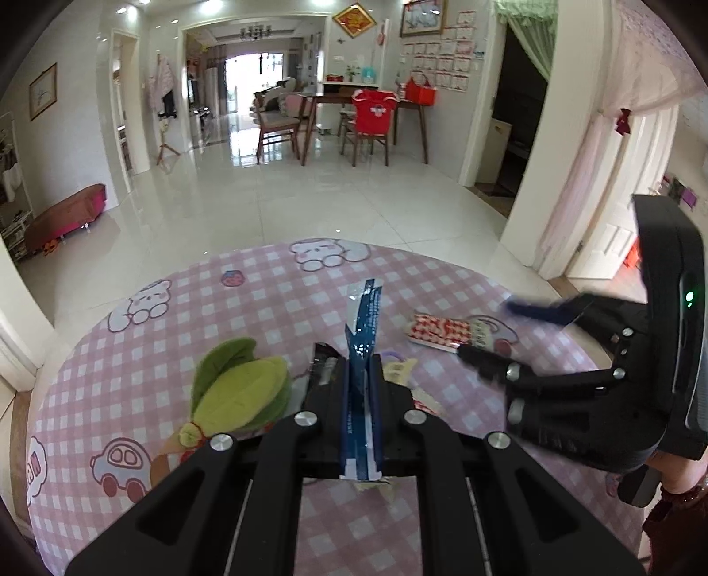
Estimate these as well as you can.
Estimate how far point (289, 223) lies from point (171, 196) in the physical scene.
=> My estimate is 4.4 feet.
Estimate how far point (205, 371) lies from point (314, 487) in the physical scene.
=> My estimate is 0.3 feet.
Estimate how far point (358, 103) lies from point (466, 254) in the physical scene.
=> My estimate is 5.3 feet.
